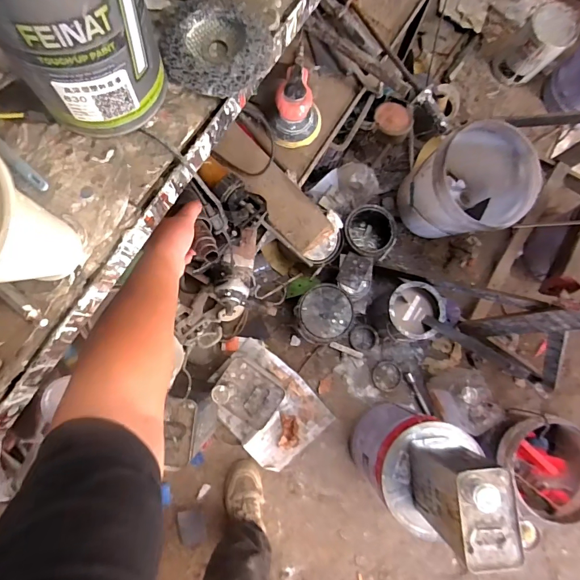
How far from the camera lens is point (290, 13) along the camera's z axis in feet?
1.120

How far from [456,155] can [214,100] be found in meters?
1.146

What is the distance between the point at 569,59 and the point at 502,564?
159.1 cm

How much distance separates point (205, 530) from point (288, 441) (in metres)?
0.367

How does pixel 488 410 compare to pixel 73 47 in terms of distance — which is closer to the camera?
pixel 73 47

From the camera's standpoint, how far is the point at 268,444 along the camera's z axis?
1.218m

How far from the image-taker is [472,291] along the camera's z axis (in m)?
1.073

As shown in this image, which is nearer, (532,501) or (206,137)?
(206,137)

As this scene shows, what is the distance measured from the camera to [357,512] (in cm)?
122.8

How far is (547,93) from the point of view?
4.603 feet

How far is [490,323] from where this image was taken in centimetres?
113.4

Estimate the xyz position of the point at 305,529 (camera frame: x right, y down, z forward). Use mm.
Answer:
(48, 744, 1202)

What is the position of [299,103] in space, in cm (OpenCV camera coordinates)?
(1.8, -35.6, 73.3)

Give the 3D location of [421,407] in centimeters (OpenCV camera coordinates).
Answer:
(43.2, 38.5, 126.7)

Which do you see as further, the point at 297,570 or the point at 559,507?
the point at 297,570

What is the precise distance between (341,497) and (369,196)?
0.980 meters

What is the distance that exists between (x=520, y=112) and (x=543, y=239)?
1.547ft

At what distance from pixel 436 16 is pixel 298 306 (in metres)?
1.236

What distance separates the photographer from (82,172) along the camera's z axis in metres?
0.307

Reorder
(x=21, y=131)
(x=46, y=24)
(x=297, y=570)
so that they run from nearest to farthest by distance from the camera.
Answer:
1. (x=46, y=24)
2. (x=21, y=131)
3. (x=297, y=570)

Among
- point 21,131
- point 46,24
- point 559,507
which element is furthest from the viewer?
point 559,507

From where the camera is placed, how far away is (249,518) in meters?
1.134

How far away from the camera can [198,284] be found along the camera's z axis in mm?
773
